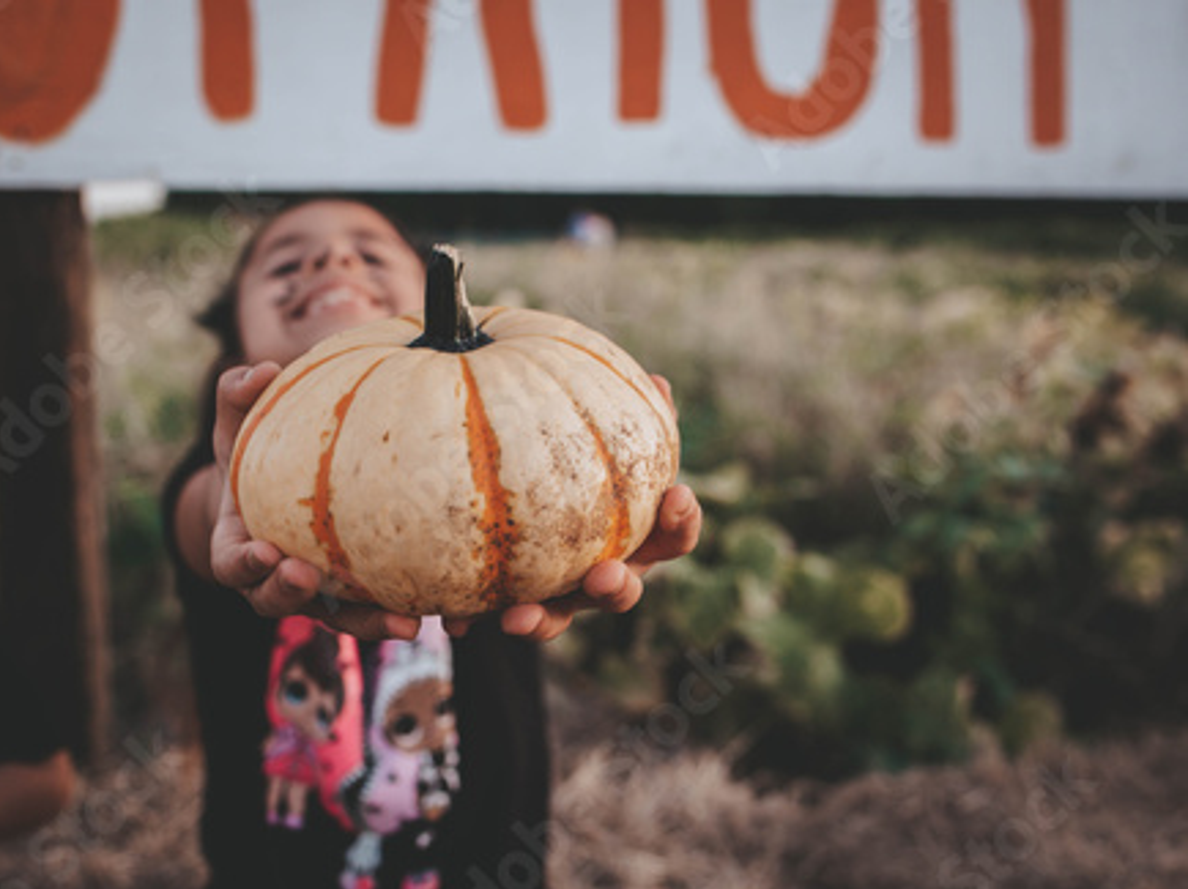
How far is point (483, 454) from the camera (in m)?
0.528
